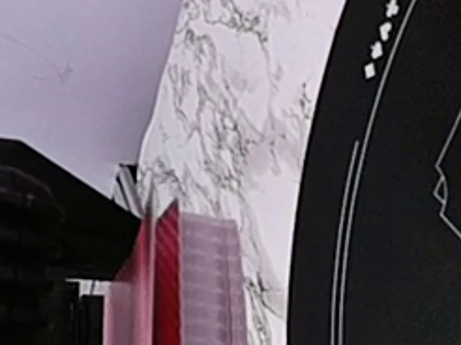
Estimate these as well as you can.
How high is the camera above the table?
approximately 18.5 cm

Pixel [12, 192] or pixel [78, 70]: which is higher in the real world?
pixel [12, 192]

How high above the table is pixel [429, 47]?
approximately 0.0 cm

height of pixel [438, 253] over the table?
approximately 0.0 cm

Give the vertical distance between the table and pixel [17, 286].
approximately 17.6 cm

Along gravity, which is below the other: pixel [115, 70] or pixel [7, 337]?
pixel [115, 70]

